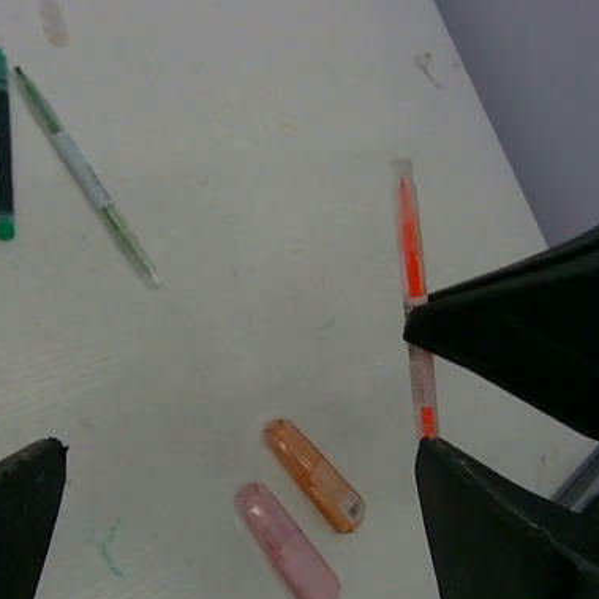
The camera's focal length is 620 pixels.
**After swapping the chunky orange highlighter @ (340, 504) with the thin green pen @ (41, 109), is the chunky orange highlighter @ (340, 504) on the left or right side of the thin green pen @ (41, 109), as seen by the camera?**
left

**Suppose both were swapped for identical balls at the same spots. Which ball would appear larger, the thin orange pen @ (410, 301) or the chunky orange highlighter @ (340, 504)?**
the thin orange pen

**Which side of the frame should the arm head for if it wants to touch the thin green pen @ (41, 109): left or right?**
left

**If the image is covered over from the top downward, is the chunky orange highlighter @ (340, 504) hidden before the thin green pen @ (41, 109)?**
no

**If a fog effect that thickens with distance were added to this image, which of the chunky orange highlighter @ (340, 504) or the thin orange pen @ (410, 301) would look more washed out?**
the chunky orange highlighter

